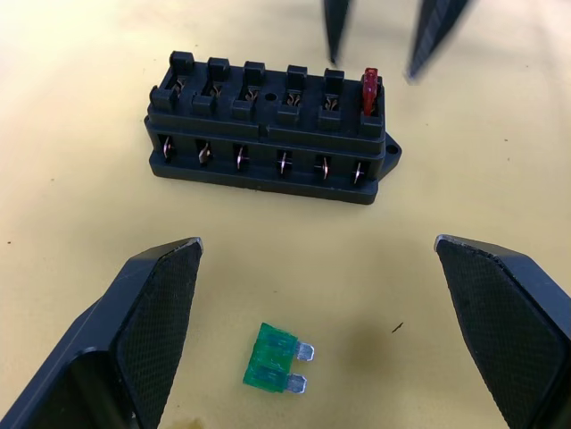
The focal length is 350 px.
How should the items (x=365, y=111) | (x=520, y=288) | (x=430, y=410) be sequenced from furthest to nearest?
(x=365, y=111), (x=430, y=410), (x=520, y=288)

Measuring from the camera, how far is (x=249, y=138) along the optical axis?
0.444 feet

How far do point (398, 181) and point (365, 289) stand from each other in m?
0.05

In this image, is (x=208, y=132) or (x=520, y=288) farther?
(x=208, y=132)

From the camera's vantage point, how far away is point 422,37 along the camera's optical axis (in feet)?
0.37

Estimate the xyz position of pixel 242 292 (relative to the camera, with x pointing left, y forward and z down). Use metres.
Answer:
(0.014, 0.121, 0.026)

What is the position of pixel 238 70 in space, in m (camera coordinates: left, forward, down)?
(0.019, 0.148, -0.061)

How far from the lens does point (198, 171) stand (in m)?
0.14

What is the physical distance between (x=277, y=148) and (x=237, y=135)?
0.02m

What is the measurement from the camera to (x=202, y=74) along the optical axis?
14.5 centimetres

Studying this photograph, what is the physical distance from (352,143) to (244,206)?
0.05m

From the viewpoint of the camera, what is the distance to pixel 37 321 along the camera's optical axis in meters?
0.11

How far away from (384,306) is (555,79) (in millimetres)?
167

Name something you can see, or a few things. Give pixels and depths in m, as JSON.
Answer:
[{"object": "green fuse", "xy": [275, 360], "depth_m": 0.105}, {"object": "red fuse", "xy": [370, 88], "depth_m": 0.126}, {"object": "fuse box", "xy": [272, 134], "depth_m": 0.132}]

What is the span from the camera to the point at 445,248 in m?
0.10

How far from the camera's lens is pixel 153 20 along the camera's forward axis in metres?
0.22

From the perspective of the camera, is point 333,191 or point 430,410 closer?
point 430,410

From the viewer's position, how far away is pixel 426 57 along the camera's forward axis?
0.12 m
